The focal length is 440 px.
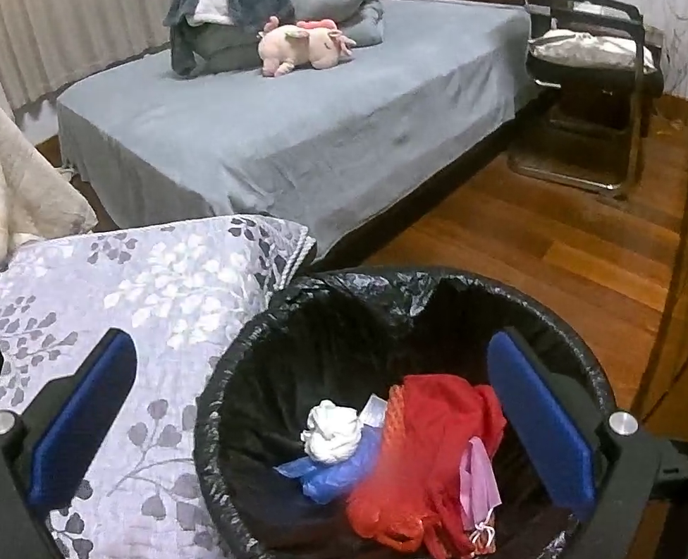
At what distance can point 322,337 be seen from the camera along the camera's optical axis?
1.422 feet

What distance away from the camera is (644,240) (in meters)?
1.13

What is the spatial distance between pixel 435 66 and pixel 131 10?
210.8 cm

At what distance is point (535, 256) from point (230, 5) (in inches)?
50.67

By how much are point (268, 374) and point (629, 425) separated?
34.9cm

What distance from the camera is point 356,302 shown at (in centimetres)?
41.7

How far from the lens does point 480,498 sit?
1.104 ft

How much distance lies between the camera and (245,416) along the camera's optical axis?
355mm

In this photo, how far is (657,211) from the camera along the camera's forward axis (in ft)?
3.98

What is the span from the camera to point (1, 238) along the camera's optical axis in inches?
21.21

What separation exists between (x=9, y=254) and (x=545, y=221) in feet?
4.59

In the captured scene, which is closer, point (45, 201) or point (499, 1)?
point (45, 201)

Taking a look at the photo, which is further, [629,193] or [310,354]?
[629,193]

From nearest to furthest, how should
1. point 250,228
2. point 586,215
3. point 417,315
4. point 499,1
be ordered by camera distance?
point 417,315 < point 250,228 < point 586,215 < point 499,1

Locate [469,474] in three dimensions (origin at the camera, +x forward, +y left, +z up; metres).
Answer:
(0.348, -0.113, -0.176)

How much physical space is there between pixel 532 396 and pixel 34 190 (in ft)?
2.84

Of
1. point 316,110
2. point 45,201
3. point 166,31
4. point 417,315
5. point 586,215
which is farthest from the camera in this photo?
point 166,31

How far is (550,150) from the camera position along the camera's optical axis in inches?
60.60

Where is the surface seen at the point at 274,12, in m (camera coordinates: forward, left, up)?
(1.245, 0.226, 0.894)

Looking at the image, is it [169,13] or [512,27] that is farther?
[512,27]

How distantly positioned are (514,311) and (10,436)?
40.2cm

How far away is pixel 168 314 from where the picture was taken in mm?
456

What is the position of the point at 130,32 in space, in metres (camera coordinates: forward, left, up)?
(2.151, 1.340, 1.522)
